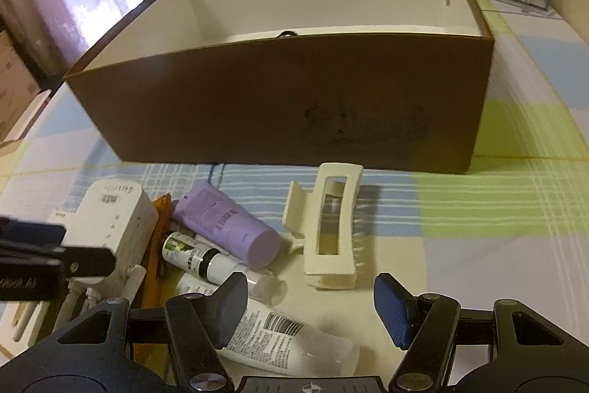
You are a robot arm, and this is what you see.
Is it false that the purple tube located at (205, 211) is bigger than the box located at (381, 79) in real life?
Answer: yes
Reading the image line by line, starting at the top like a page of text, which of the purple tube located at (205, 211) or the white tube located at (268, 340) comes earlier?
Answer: the purple tube
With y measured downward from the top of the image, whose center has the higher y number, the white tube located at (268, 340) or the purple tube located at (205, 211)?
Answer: the white tube
